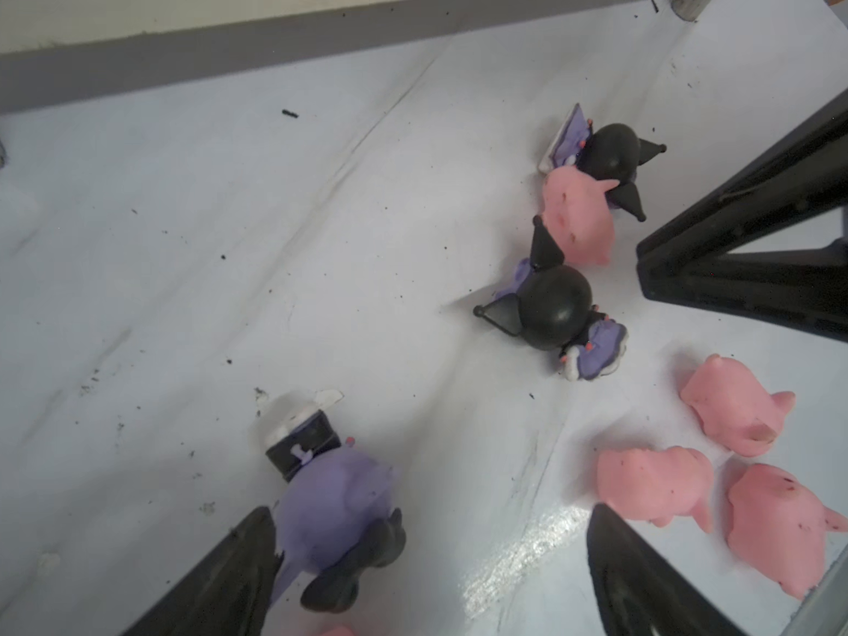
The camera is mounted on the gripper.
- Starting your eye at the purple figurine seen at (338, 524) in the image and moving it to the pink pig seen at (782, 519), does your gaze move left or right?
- Right
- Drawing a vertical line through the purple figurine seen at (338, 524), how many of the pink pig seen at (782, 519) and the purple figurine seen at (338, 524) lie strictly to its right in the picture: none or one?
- One
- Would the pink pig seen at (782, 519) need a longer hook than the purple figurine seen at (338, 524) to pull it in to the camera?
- Yes
